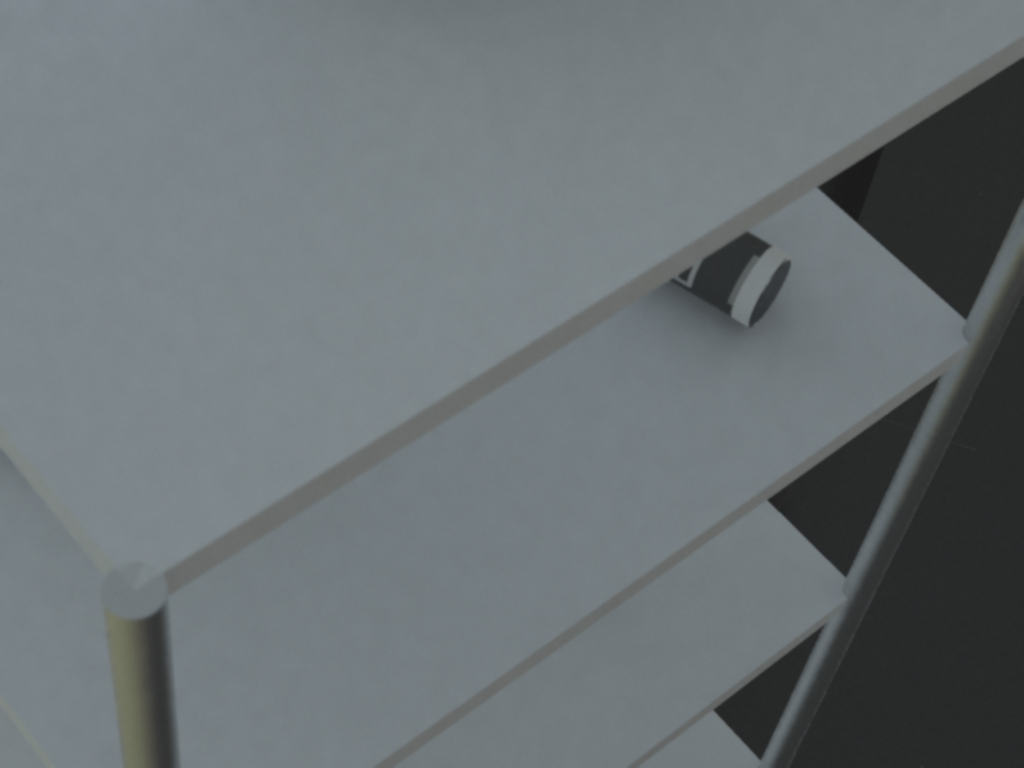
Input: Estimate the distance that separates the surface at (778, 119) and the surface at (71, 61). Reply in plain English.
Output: The Euclidean distance from the surface at (778, 119) to the surface at (71, 61) measures 6.4 in.
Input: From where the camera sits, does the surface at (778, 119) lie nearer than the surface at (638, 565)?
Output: Yes.
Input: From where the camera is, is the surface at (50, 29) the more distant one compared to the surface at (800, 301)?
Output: No.
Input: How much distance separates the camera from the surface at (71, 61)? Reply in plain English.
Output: The surface at (71, 61) lies at roughly 18.2 in from the camera.
